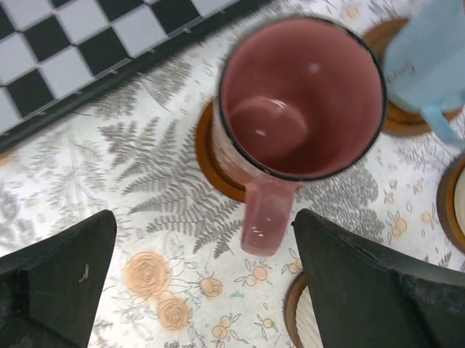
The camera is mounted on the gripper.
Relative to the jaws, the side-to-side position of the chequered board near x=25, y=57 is 15.6 centimetres left.
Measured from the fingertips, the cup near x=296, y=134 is 15.2 centimetres away.
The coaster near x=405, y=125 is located 22.4 centimetres from the end effector's fingertips.
